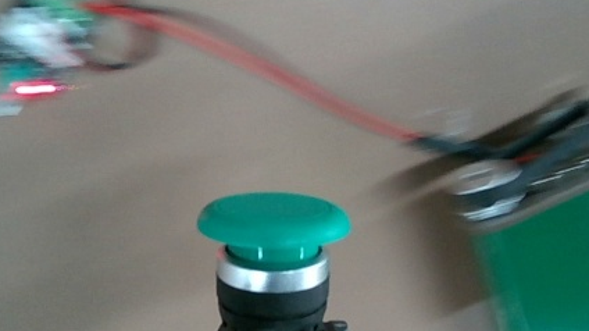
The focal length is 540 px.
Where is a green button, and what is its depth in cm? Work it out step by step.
Location: (275, 231)
Edges: (200, 230), (349, 230)
Span in pixels = 349 - 200 = 149 px
Physical span ≈ 3.7 cm
Depth = focal length * physical span / span in pixels = 540 * 3.7 / 149 = 13.4 cm
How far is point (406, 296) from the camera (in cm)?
36.2
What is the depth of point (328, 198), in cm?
32.4
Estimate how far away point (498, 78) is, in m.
0.322
